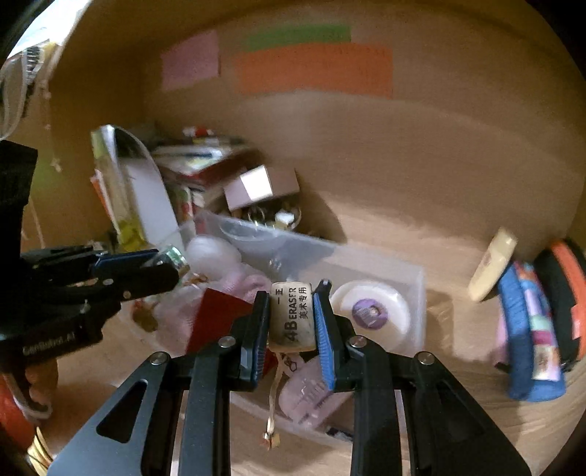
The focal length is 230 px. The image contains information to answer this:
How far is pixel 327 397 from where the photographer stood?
11.0 cm

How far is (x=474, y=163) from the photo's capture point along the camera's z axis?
0.182m

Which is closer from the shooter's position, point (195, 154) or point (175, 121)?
point (195, 154)

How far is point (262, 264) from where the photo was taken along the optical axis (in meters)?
0.279

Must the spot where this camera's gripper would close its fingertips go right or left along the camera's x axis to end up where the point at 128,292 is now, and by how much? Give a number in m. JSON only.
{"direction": "left", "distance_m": 0.093}

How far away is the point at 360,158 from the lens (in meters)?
0.252

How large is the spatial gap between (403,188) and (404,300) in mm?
149

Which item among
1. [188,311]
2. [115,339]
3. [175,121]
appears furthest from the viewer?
[175,121]

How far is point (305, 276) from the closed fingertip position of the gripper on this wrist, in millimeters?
131

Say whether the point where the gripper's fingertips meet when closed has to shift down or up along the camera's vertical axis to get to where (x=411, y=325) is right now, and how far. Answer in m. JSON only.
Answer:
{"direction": "down", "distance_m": 0.025}

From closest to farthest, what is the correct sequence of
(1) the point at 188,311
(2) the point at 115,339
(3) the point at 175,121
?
(1) the point at 188,311, (2) the point at 115,339, (3) the point at 175,121

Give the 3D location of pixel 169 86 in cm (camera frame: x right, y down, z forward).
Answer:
(-21.9, -28.6, 29.6)

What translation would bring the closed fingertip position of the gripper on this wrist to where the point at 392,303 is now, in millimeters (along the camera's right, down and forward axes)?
(81, 11, 32)

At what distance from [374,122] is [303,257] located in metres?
0.176

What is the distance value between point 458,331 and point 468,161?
196mm

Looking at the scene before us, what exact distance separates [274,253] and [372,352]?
192 mm

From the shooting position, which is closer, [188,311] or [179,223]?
[188,311]

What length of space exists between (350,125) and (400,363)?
0.249 m

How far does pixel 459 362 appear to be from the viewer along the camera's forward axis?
6.41 inches

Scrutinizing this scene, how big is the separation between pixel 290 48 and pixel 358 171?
0.598ft

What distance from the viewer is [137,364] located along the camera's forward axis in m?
0.175

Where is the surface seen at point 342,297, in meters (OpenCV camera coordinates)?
(0.041, 0.041, 0.167)

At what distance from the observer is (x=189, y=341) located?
0.129m

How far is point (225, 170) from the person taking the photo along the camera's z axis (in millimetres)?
271

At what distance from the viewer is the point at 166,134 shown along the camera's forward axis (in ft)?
1.182

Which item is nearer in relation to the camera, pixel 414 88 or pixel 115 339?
pixel 414 88

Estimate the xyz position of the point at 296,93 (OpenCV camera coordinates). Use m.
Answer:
(0.009, -0.186, 0.237)
